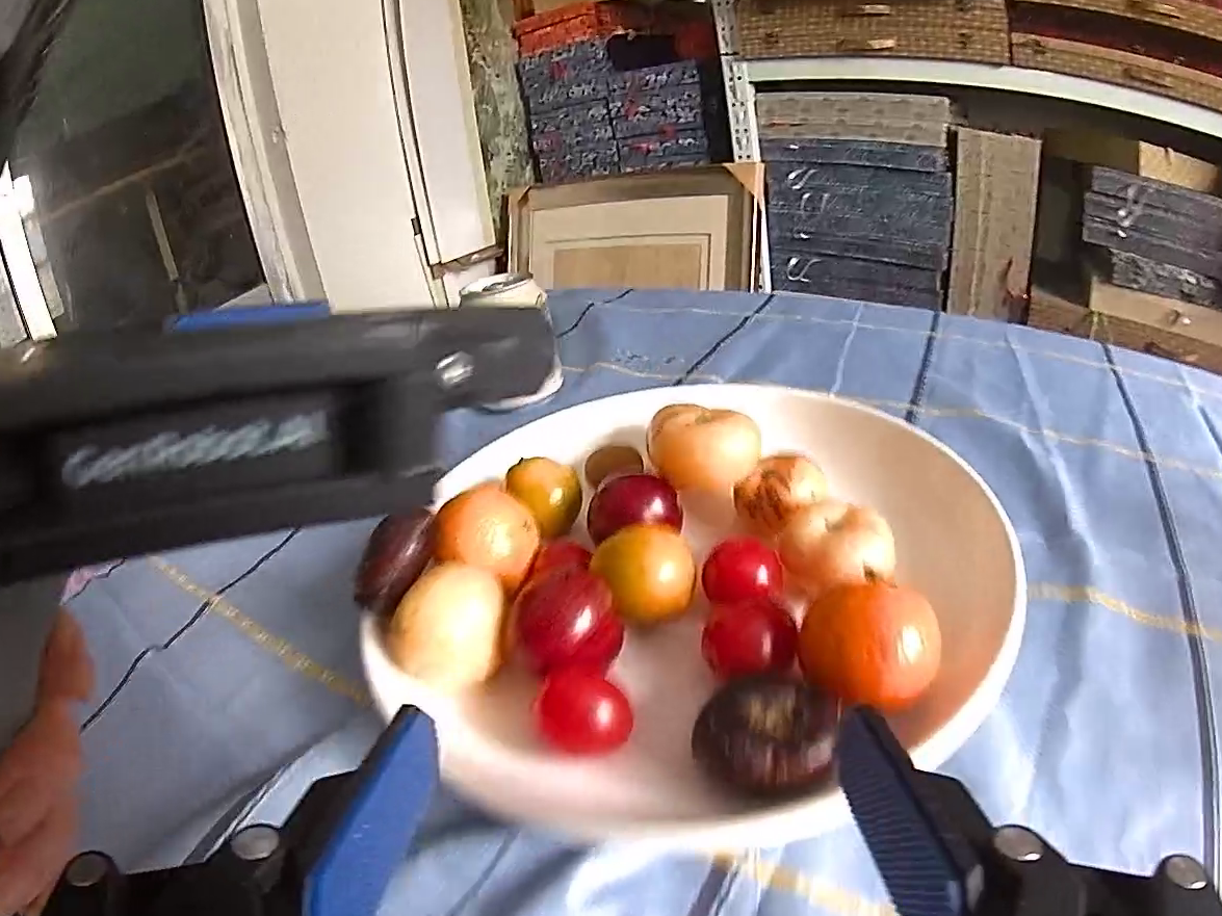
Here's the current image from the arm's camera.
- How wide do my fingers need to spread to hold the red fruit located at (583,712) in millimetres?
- approximately 30mm
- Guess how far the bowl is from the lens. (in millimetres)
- approximately 230mm
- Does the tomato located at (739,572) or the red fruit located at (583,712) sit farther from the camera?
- the tomato
